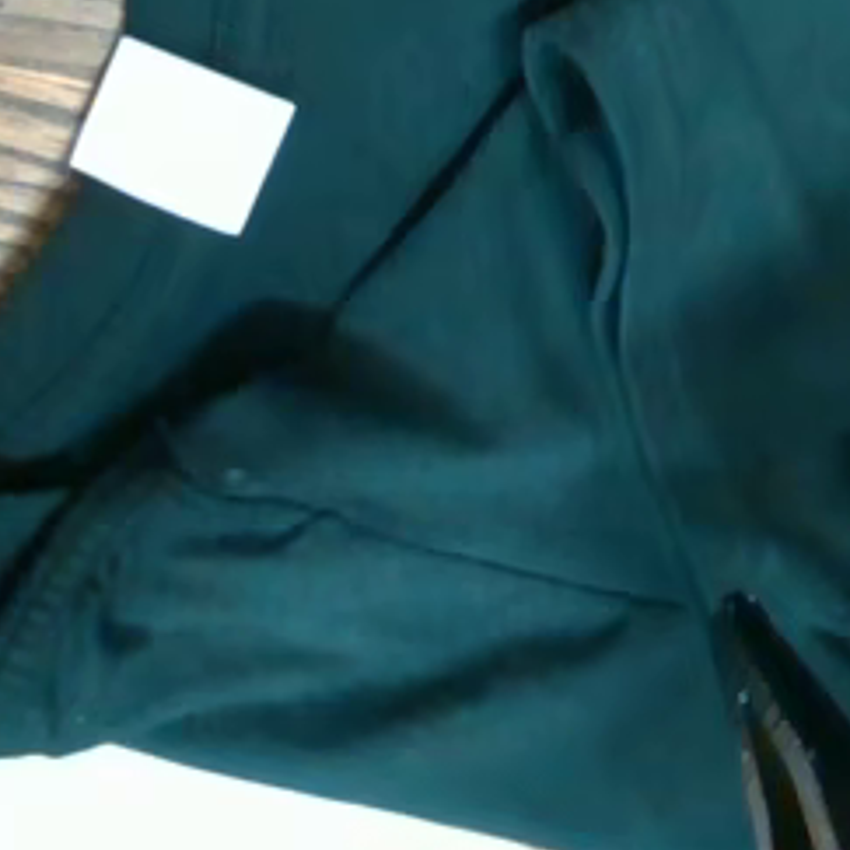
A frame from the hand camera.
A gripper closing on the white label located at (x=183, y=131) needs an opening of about 1.4 inches.
